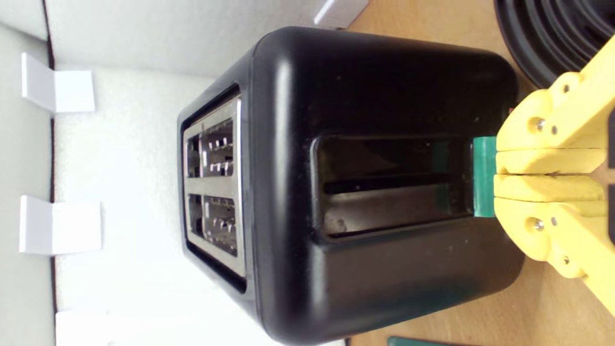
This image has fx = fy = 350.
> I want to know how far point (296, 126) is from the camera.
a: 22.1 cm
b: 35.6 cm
a
